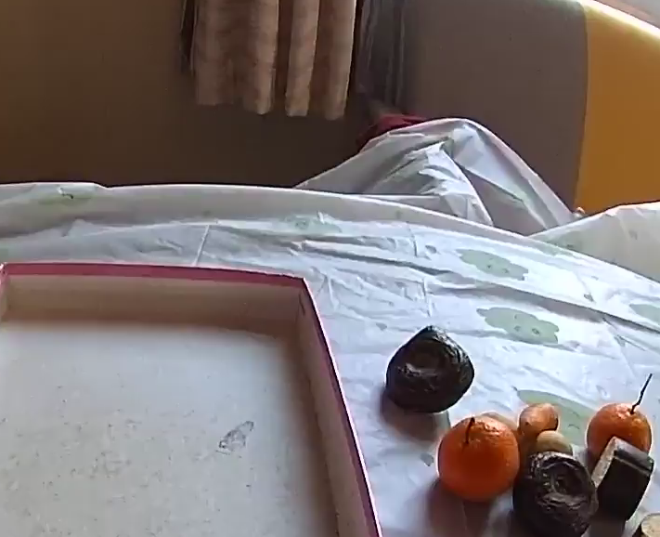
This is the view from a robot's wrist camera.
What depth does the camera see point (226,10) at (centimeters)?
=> Around 105.3 centimeters.
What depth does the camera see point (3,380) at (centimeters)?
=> Around 25.4 centimeters.
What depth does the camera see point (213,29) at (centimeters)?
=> Around 106.9 centimeters.
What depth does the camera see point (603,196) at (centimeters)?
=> Around 115.1 centimeters.
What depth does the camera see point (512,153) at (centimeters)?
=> Around 87.1 centimeters.
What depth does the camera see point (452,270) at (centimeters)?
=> Around 46.3 centimeters.
